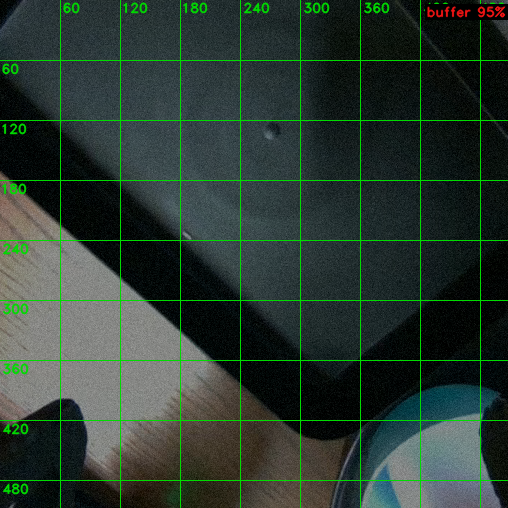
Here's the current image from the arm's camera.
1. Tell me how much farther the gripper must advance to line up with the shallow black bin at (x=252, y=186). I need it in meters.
About 0.161 m
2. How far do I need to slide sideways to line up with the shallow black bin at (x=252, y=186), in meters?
0.017 m to the left
